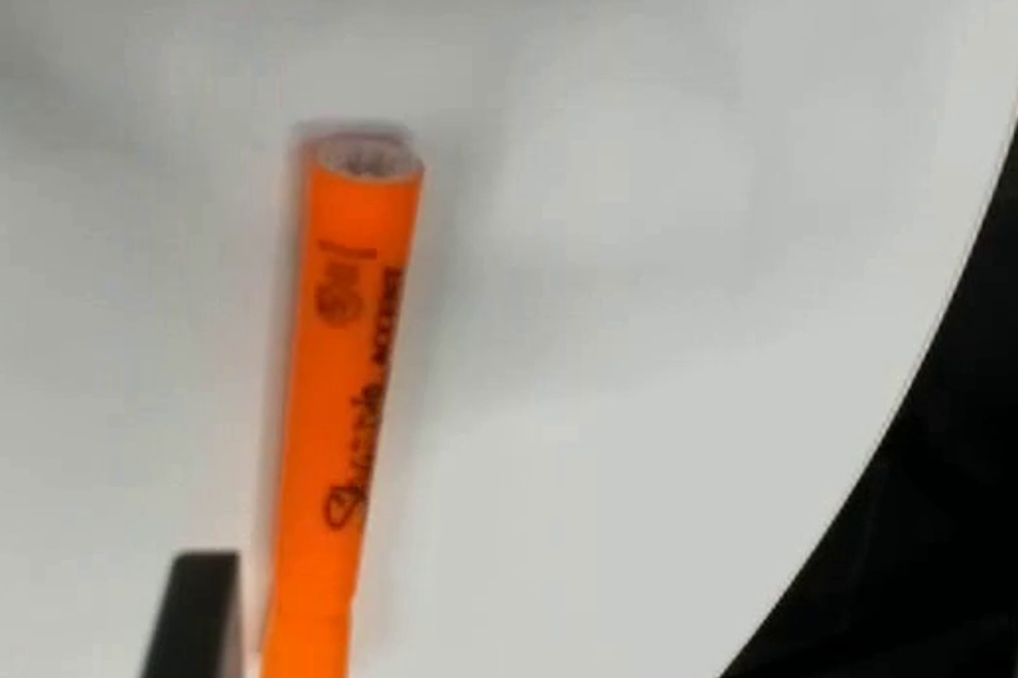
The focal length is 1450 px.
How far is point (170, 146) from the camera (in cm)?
23.4
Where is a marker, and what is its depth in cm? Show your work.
Pixel: (336, 418)
Edges: (280, 418), (380, 427)
Size in pixels = sqrt((380 - 280)**2 + (427 - 418)**2) = 100 px
Physical size ~ 1.7 cm
Depth = focal length * physical size / size in pixels = 1450 * 1.7 / 100 = 24.6 cm
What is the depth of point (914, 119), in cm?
25.7
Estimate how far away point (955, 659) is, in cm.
141.4
